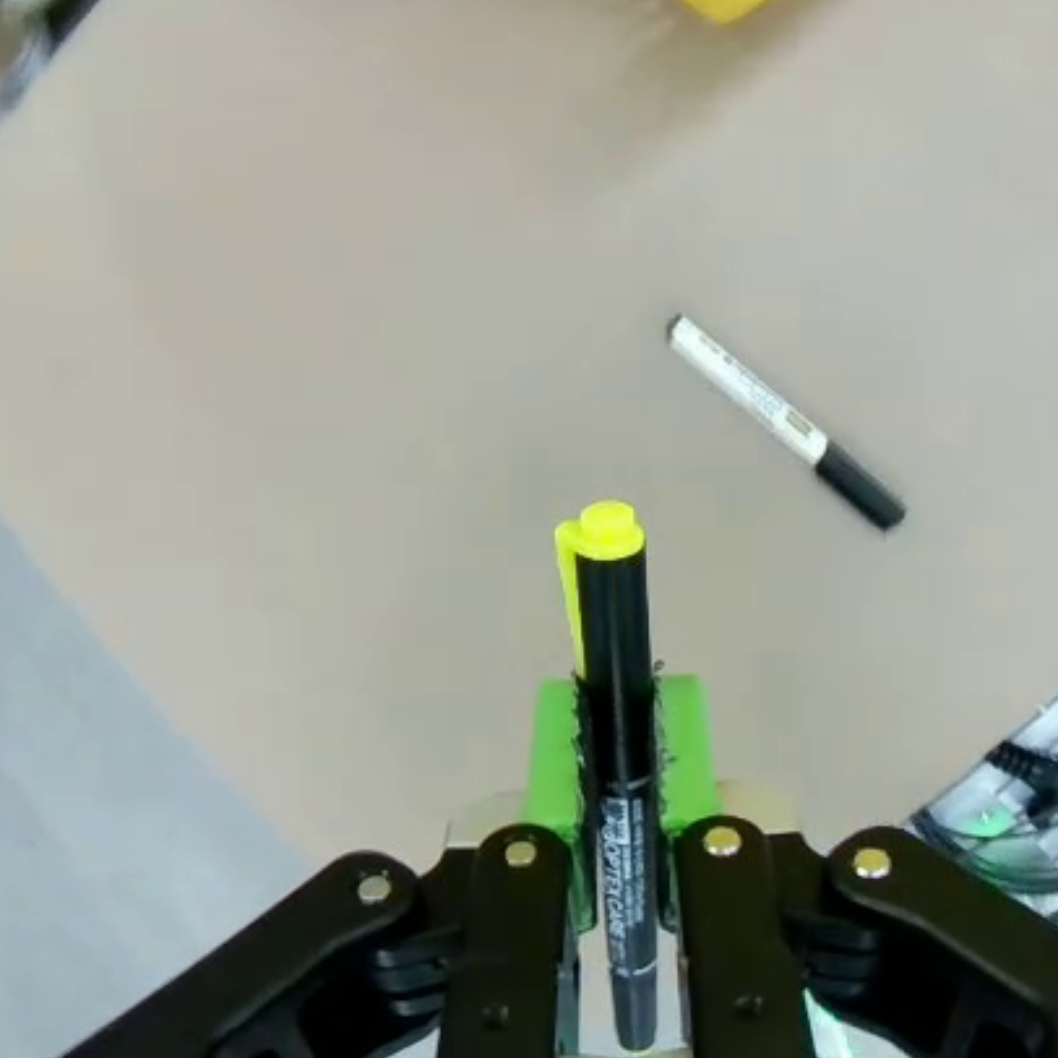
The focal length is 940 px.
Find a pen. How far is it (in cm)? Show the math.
Location: (843, 475)
Opposite edges: (672, 324), (897, 522)
Size in the image = √((897 − 672)² + (522 − 324)²) = 300 px
Actual size ≈ 13.8 cm
Depth = focal length × actual size ÷ size in the image = 940 × 13.8 ÷ 300 = 43.2 cm
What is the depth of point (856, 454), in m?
0.424
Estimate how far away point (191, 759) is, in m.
1.469
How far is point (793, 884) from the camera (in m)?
0.100
